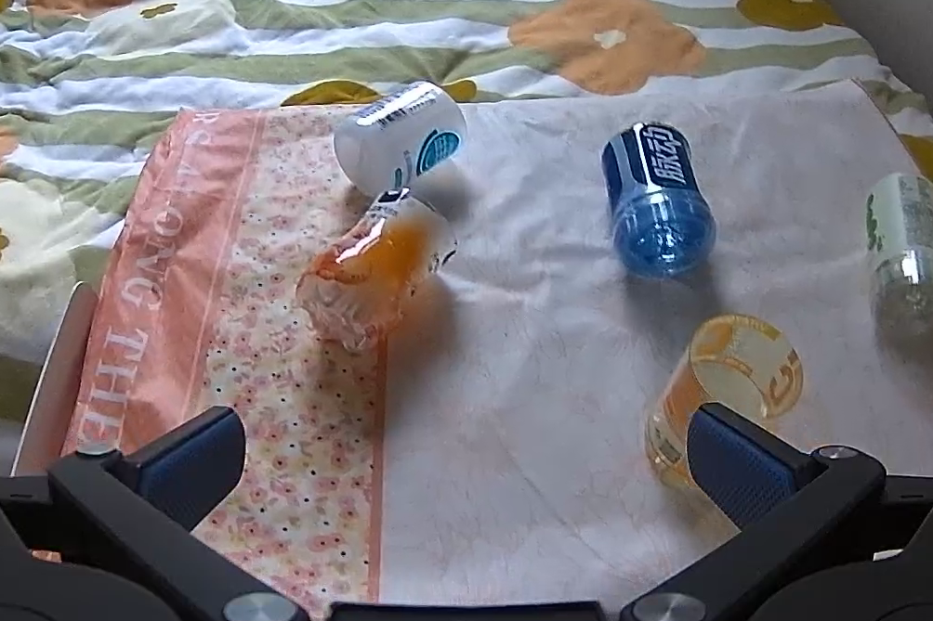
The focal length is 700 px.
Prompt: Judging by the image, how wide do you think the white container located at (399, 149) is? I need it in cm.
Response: 5.9 centimetres

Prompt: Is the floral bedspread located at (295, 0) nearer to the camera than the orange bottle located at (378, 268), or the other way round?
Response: The orange bottle

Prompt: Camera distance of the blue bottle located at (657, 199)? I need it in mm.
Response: 401 millimetres

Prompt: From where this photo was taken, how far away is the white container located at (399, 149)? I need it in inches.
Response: 17.4 inches

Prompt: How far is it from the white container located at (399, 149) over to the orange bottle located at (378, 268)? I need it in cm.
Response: 10.8 centimetres

